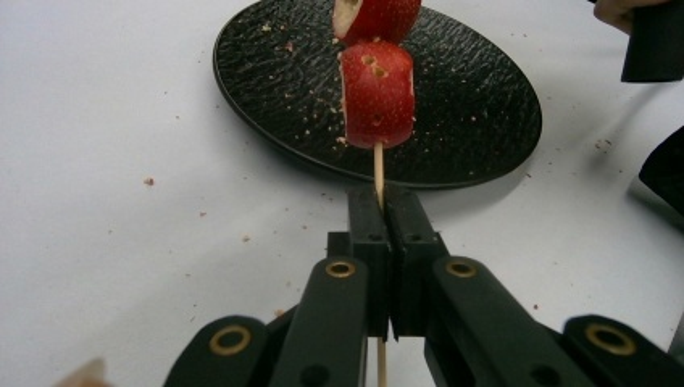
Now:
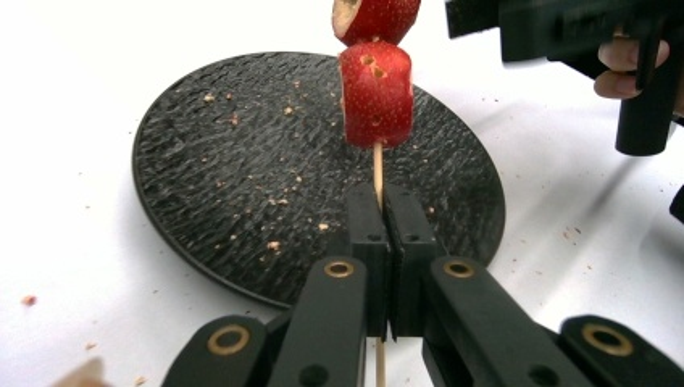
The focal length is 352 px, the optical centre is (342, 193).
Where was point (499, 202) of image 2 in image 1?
[536, 110]
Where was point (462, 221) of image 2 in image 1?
[502, 125]
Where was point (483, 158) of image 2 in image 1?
[518, 76]
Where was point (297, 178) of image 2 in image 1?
hidden
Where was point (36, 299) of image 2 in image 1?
[153, 181]
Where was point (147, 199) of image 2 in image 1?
[234, 100]
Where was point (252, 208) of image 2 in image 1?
[317, 114]
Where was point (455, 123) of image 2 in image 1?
[490, 48]
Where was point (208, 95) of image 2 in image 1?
[265, 26]
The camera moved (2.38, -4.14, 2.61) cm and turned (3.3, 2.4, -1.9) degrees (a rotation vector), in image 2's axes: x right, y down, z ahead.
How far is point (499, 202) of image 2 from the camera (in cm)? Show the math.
Match in image 1: (536, 110)
Lens distortion: small
Corrected for the turn = (536, 110) rotated by (-3.3, -2.4, 1.9) degrees = (517, 139)
Parallax in y = 139 - 202 = -63 px
Pixels from centre = 139 - 193 = -54 px
Depth = (focal length * move down - pixels from centre * move ahead) / parallax = (352 * (-4.14) - (-54) * 2.61) / (-63) = (-1457.28 - (-140.94)) / (-63) = -1316.34 / (-63) = 20.9 cm
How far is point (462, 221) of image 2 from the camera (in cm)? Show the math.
Match in image 1: (502, 125)
Lens distortion: small
Corrected for the turn = (502, 125) rotated by (-3.3, -2.4, 1.9) degrees = (485, 152)
Parallax in y = 152 - 221 = -69 px
Pixels from centre = 152 - 193 = -41 px
Depth = (focal length * move down - pixels from centre * move ahead) / parallax = (352 * (-4.14) - (-41) * 2.61) / (-69) = (-1457.28 - (-107.01)) / (-69) = -1350.27 / (-69) = 19.6 cm
